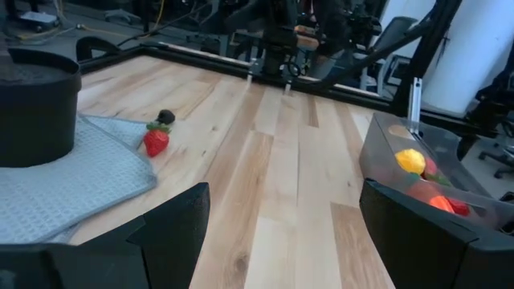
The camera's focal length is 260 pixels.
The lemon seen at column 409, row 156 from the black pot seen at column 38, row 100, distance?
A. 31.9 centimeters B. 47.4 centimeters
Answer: B. 47.4 centimeters
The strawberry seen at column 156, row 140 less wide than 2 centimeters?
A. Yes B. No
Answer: B. No
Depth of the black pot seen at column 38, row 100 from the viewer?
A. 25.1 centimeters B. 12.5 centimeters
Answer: A. 25.1 centimeters
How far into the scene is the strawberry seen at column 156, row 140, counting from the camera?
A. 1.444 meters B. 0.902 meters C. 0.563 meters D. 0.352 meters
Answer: D. 0.352 meters
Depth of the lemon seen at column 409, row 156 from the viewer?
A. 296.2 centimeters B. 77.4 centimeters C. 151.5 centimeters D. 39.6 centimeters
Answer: D. 39.6 centimeters
